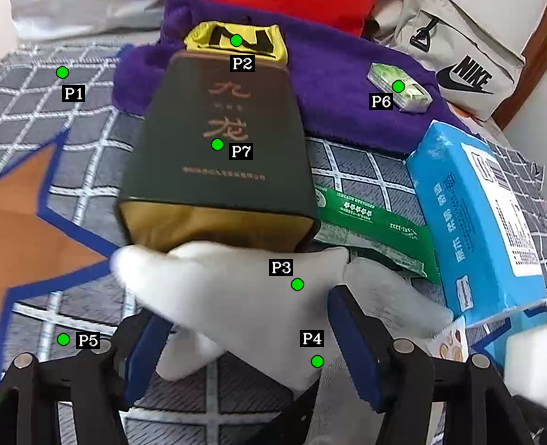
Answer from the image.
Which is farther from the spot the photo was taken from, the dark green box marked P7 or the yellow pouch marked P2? The yellow pouch
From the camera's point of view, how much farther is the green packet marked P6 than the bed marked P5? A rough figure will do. 0.18 metres
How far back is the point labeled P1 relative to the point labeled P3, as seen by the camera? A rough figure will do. 0.08 metres
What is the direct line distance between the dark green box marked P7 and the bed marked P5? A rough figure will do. 0.12 metres
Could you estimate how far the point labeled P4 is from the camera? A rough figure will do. 0.11 metres
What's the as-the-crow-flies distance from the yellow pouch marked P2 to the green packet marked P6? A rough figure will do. 0.19 metres
